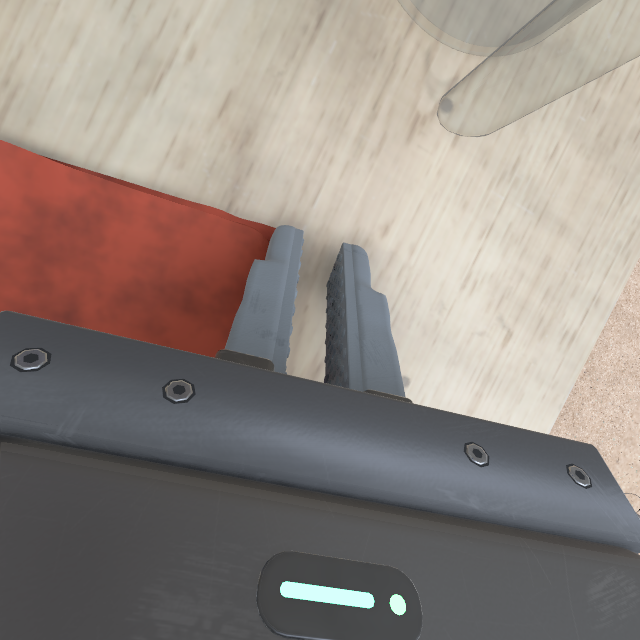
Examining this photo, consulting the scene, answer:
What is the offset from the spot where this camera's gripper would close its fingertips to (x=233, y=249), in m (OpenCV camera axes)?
(-0.033, -0.004, 0.006)

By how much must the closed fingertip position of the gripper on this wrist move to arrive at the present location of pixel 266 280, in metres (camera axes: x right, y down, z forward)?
(-0.014, 0.013, -0.041)

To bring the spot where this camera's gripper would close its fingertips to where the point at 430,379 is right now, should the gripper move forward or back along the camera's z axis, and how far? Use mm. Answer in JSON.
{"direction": "forward", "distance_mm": 31}

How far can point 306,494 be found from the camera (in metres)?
0.053

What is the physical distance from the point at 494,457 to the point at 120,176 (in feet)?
0.512

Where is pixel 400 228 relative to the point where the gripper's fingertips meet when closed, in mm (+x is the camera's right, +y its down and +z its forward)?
(37, -16, 20)

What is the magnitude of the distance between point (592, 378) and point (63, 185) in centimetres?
151.9

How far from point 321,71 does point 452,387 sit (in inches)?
5.87

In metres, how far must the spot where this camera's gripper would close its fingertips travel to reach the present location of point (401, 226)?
0.046

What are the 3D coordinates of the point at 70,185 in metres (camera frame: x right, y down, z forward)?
(-0.091, -0.049, 0.142)

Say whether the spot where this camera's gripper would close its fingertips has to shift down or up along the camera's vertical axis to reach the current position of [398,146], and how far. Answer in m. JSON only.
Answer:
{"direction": "up", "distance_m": 0.050}

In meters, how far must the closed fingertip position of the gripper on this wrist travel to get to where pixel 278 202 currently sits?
0.031

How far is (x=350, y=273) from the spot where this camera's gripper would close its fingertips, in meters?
0.026

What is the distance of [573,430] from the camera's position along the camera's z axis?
4.210ft

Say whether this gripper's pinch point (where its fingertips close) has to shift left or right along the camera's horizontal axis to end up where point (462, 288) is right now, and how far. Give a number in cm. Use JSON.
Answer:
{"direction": "right", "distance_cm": 6.7}

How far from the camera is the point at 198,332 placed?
0.159m

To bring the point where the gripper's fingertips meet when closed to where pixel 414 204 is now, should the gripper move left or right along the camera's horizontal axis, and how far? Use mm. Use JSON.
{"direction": "right", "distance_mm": 43}

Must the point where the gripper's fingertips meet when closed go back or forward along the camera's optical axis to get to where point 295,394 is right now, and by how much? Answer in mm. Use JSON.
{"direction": "back", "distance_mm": 86}

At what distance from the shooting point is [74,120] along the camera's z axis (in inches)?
5.68

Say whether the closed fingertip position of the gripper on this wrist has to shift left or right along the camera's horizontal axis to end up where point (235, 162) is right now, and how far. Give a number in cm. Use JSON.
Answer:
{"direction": "left", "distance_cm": 3.2}
